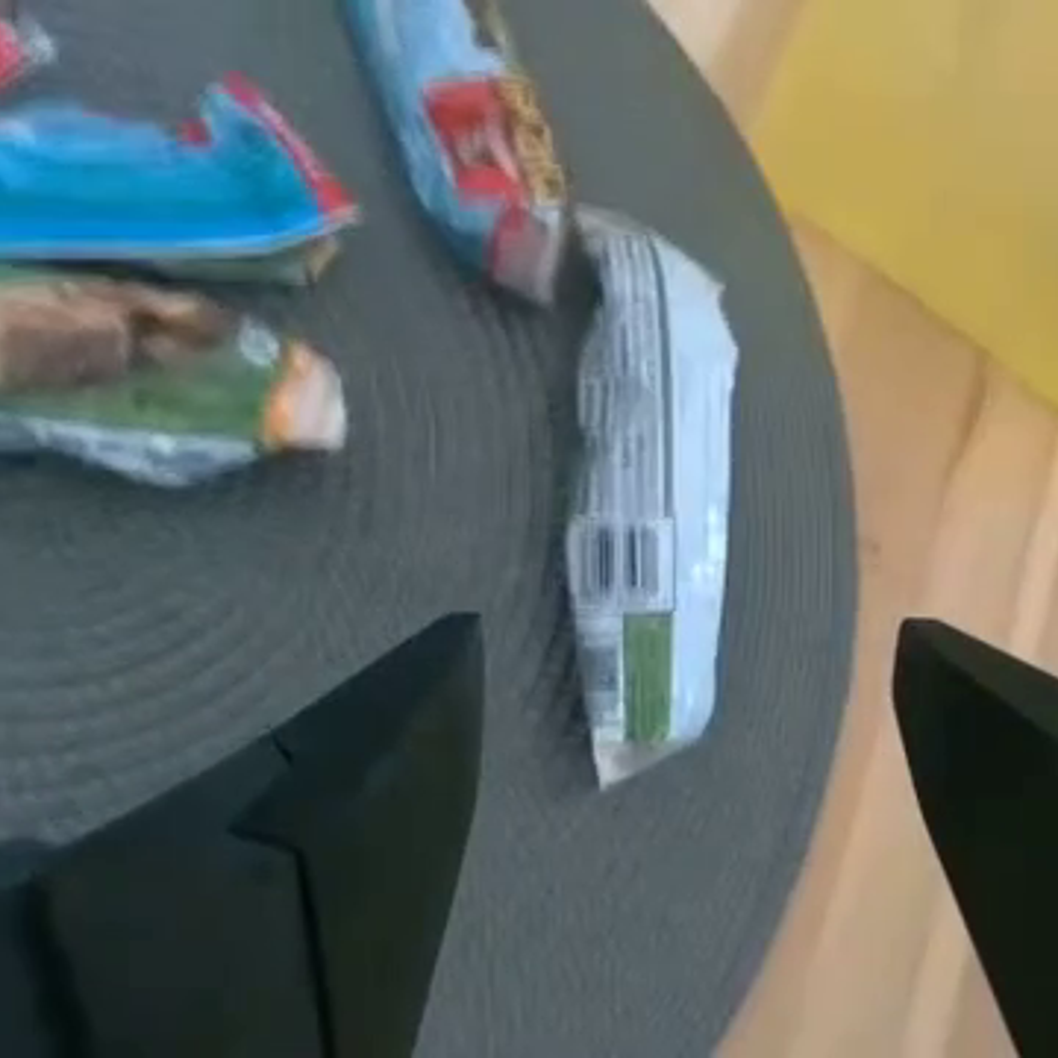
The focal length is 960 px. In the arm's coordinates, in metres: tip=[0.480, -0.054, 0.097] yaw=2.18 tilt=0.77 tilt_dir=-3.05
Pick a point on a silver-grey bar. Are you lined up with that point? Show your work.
Silver-grey bar: pixel (645, 483)
Spot straight below the gripper: (430, 745)
Gap right in the image ≈ 0.034 m
Gap up in the image ≈ 0.052 m
Image right, in the arm's axes = (cos(yaw), sin(yaw)) = (cos(2.18), sin(2.18)) = (-0.572, 0.820)
Image up, in the arm's axes = (-sin(yaw), cos(yaw)) = (-0.820, -0.572)
Move = gap right × image right + gap up × image up = 0.034 × (-0.572, 0.820) + 0.052 × (-0.820, -0.572) = (-0.062, -0.002) m
Goal = tip + move = (0.480, -0.054) + (-0.062, -0.002) = (0.418, -0.056) m
Distance to move = √((-0.062)² + (-0.002)²) = 0.062 m
Lined up (within 0.02 m)? 0.062 ≥ 0.02, so no
